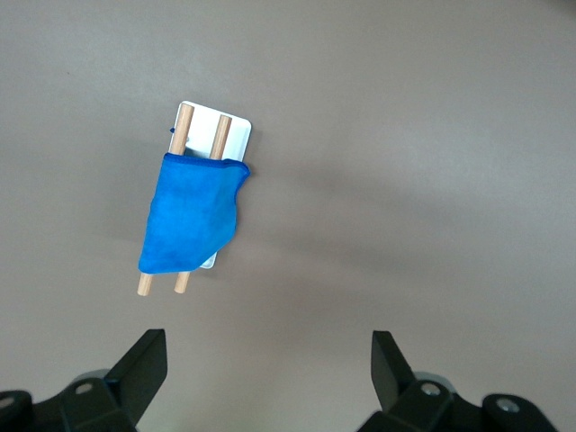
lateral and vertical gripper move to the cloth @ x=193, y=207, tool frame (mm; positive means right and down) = [-109, -54]
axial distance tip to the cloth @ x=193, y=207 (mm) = 264
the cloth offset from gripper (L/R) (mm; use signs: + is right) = -109
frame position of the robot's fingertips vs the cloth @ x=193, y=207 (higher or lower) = lower
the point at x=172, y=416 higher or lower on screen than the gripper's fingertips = lower
